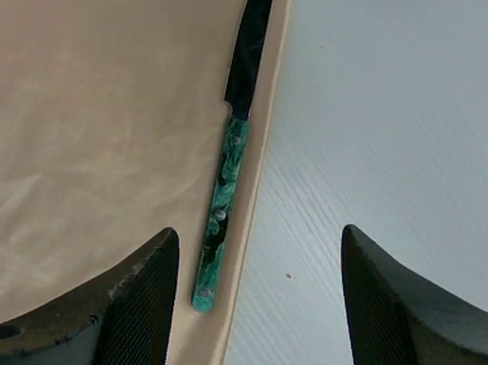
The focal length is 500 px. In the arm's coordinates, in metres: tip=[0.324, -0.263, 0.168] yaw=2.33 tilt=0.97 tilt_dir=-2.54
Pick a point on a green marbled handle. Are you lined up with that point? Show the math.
Green marbled handle: pixel (235, 138)
Where the gripper would land if lowered vertically: (202, 219)
Error right in the picture ~ 0.019 m
Error up in the picture ~ 0.049 m
Picture right, in the arm's axes = (cos(yaw), sin(yaw)) = (cos(2.33), sin(2.33)) = (-0.688, 0.725)
Picture up, in the arm's axes = (-sin(yaw), cos(yaw)) = (-0.725, -0.688)
Move = error right * picture right + error up * picture up = 0.019 * (-0.688, 0.725) + 0.049 * (-0.725, -0.688) = (-0.049, -0.020) m
New position = tip + move = (0.324, -0.263) + (-0.049, -0.020) = (0.275, -0.283) m
Length of the move = sqrt((-0.049)**2 + (-0.020)**2) = 0.053 m
Lined up (within 0.02 m)? 0.053 >= 0.02, so no
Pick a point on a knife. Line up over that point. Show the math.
Knife: pixel (246, 58)
Where the gripper would land if lowered vertically: (202, 219)
Error right in the picture ~ 0.026 m
Error up in the picture ~ 0.098 m
Picture right, in the arm's axes = (cos(yaw), sin(yaw)) = (cos(2.33), sin(2.33)) = (-0.688, 0.725)
Picture up, in the arm's axes = (-sin(yaw), cos(yaw)) = (-0.725, -0.688)
Move = error right * picture right + error up * picture up = 0.026 * (-0.688, 0.725) + 0.098 * (-0.725, -0.688) = (-0.089, -0.049) m
New position = tip + move = (0.324, -0.263) + (-0.089, -0.049) = (0.235, -0.312) m
Length of the move = sqrt((-0.089)**2 + (-0.049)**2) = 0.102 m
Already lined up (within 0.02 m)? 0.102 >= 0.02, so no
